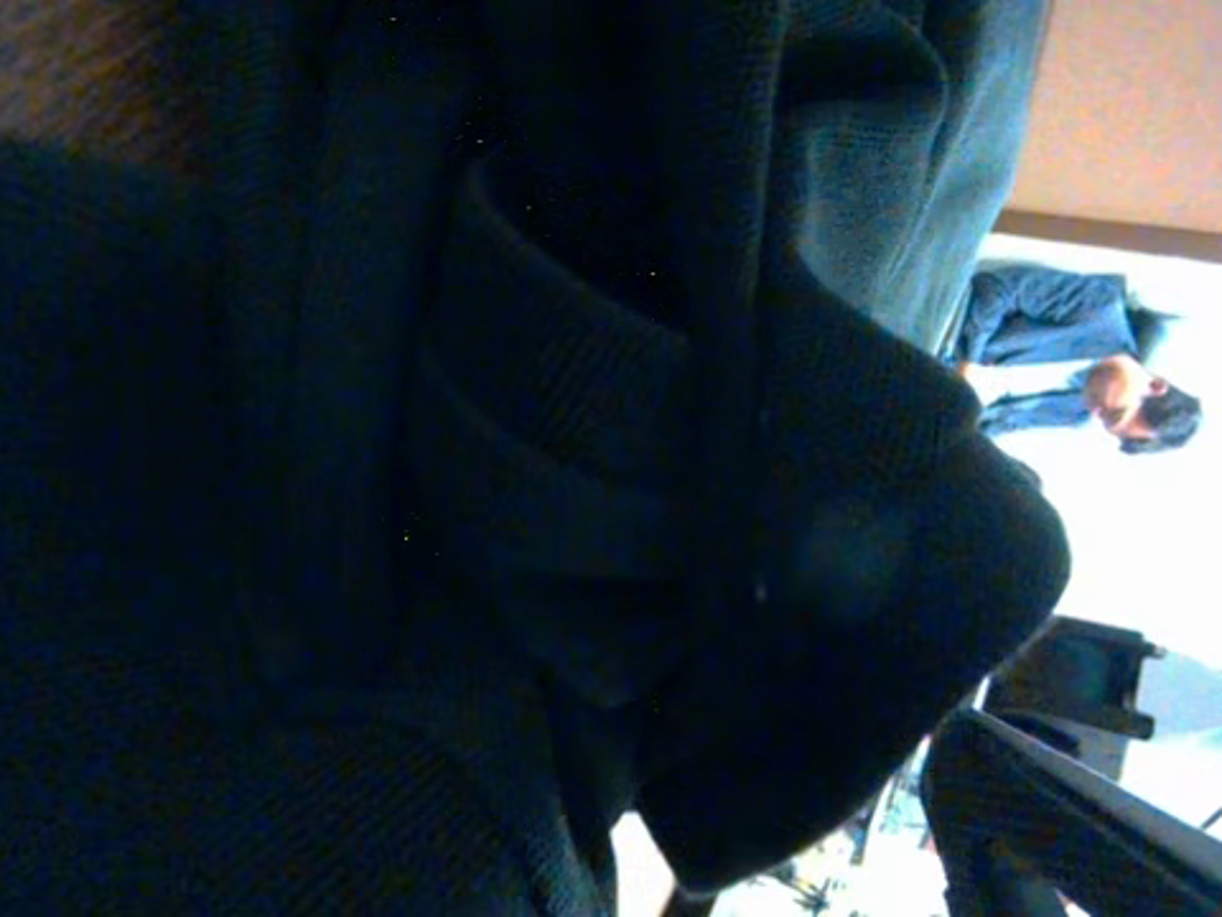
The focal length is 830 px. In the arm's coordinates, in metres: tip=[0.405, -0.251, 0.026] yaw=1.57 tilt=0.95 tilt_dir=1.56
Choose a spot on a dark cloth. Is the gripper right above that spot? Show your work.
Dark cloth: at (327, 533)
Going straight down, the gripper lands at: (522, 752)
Offset right in the picture ≈ -0.010 m
Offset up in the picture ≈ 0.028 m
Picture right, in the arm's axes = (cos(yaw), sin(yaw)) = (cos(1.57), sin(1.57)) = (0.001, 1.000)
Picture up, in the arm's axes = (-sin(yaw), cos(yaw)) = (-1.000, 0.001)
Move = offset right · picture right + offset up · picture up = -0.010 · (0.001, 1.000) + 0.028 · (-1.000, 0.001) = (-0.028, -0.010) m
Target = tip + move = (0.405, -0.251) + (-0.028, -0.010) = (0.377, -0.261) m
Distance to move = √((-0.028)² + (-0.010)²) = 0.030 m
Lined up (within 0.02 m)? 0.030 ≥ 0.02, so no
